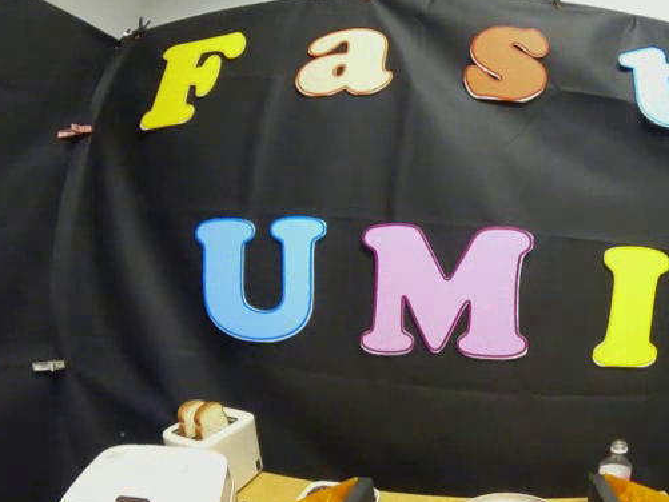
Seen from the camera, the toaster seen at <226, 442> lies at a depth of 750 millimetres.
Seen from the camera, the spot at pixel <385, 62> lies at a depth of 967 millimetres.
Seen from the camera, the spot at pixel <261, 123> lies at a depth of 1008 millimetres.
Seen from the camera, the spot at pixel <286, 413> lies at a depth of 931 millimetres.
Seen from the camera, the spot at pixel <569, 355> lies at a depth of 769 millimetres.
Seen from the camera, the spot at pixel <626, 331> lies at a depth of 737 millimetres.
